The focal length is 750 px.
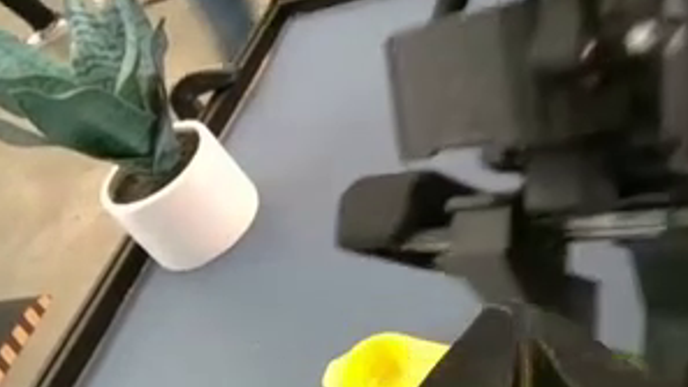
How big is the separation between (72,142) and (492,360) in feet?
1.641

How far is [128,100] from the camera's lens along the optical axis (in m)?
0.542

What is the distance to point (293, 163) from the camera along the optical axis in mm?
665

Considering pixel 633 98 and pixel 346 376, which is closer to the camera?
pixel 633 98

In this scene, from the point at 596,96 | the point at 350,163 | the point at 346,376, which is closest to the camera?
the point at 596,96

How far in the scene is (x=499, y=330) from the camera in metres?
0.095

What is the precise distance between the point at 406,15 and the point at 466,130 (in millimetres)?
594

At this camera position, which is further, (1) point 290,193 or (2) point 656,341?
(1) point 290,193

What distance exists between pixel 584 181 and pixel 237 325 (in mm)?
395

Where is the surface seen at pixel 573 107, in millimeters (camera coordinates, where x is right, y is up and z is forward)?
(57, 21, 179)

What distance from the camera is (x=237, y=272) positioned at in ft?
1.941

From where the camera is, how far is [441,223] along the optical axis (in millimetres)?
234

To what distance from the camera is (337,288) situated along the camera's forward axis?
20.58 inches

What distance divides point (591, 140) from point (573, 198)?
18 mm

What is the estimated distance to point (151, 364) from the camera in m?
0.562

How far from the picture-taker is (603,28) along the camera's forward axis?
17.3 cm

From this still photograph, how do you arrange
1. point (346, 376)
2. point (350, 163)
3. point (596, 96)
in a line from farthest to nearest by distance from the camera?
point (350, 163) → point (346, 376) → point (596, 96)

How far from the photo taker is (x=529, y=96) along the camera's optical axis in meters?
0.183

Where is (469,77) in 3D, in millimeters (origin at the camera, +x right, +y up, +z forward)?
(33, 30, 192)

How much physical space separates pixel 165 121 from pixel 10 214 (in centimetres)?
289.3

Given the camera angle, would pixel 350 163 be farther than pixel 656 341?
Yes

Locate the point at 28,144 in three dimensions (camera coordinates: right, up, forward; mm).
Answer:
(-207, 32, 536)

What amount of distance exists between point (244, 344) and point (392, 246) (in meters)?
0.317
